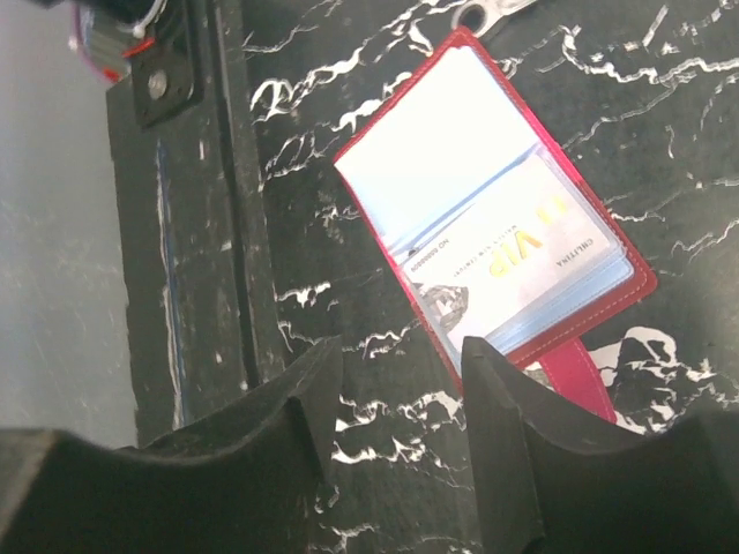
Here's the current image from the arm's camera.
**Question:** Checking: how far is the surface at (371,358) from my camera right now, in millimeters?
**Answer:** 280 millimeters

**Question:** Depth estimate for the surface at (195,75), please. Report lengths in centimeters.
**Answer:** 38 centimeters

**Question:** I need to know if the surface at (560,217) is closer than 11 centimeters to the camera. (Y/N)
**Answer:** N

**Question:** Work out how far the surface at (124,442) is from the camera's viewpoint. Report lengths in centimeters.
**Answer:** 40 centimeters

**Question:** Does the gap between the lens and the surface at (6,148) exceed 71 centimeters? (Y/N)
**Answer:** N

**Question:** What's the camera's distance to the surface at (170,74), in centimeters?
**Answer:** 39 centimeters

